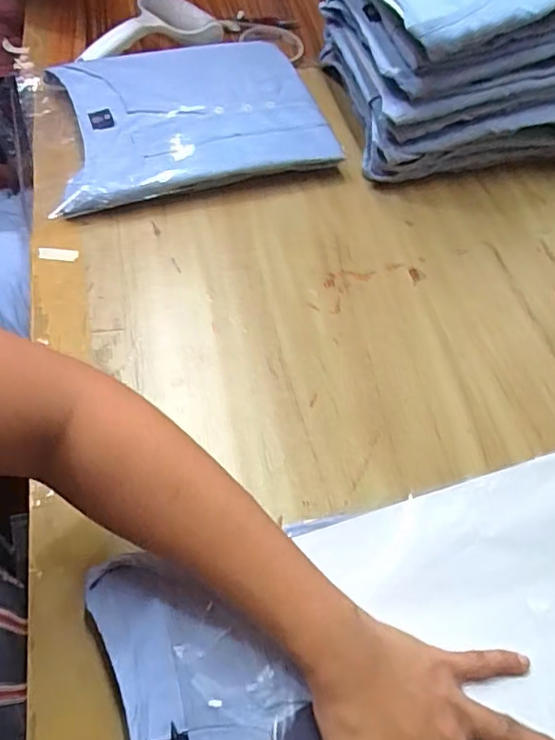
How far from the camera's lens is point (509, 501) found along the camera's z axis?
16.25 inches

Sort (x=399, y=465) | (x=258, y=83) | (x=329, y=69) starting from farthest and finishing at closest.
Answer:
(x=329, y=69) > (x=258, y=83) > (x=399, y=465)

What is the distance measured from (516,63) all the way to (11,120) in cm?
51.6

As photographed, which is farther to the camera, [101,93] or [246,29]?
[246,29]

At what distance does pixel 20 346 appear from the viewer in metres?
0.271

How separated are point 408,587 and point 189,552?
0.154 m

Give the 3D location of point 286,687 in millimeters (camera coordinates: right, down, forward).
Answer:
(3, 174, 348)

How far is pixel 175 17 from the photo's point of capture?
0.661m

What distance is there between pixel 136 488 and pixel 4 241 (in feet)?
1.352

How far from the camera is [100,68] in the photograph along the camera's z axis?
1.888 feet

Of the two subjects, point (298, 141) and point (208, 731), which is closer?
point (208, 731)

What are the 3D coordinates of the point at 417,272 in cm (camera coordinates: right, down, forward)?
(13.1, -9.5, 55.1)

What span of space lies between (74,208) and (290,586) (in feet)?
1.207

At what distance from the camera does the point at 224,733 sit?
0.334 metres

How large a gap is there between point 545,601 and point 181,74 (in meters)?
0.569

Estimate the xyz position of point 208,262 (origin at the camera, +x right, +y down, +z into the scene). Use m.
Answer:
(-0.064, -0.100, 0.511)

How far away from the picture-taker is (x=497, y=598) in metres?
0.395

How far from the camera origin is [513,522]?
40.9cm

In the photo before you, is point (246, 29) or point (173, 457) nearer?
point (173, 457)

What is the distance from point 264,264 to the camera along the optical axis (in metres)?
0.521

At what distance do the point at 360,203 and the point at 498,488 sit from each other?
303mm

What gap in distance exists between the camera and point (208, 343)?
0.474 m

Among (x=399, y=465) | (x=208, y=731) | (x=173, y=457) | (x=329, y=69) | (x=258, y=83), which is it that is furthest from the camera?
(x=329, y=69)
